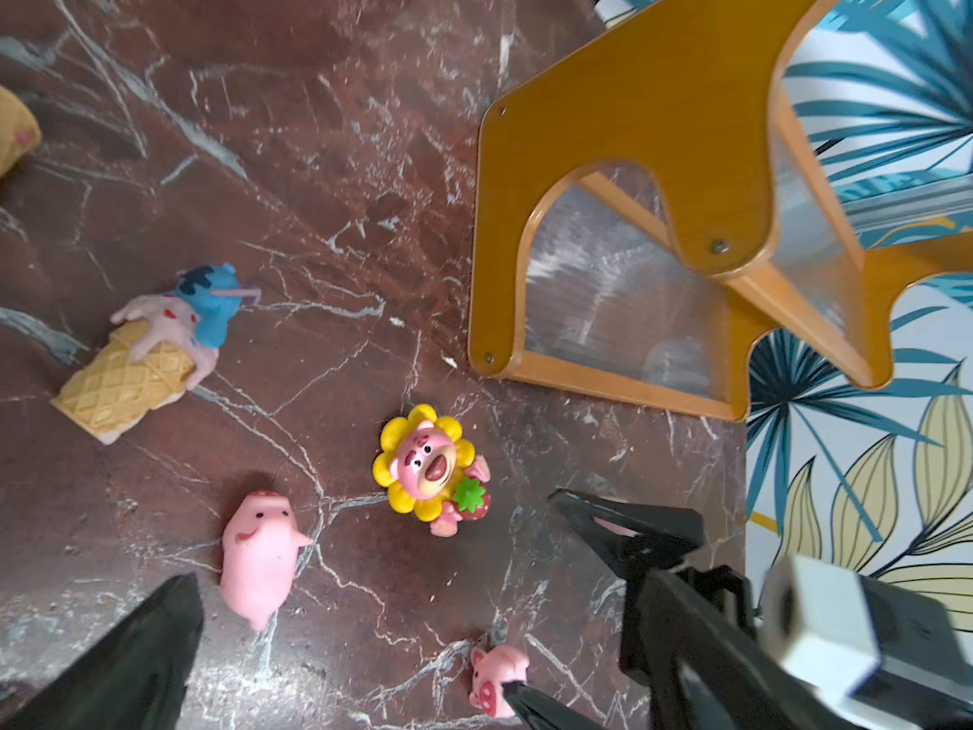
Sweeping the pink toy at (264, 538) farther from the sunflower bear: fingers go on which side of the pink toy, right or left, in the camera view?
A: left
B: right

B

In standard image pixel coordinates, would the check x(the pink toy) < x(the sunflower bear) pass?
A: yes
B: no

A

